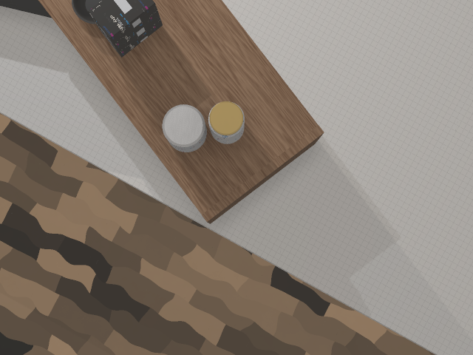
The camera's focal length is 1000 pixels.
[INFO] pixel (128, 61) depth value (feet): 6.0
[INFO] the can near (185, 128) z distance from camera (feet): 5.6
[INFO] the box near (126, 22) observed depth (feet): 5.5
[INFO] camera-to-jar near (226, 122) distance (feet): 5.5
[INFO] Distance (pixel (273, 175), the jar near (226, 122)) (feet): 1.2
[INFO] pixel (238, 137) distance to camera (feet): 5.9
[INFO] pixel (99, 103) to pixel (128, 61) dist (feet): 0.8
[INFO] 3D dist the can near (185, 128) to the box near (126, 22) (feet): 0.7
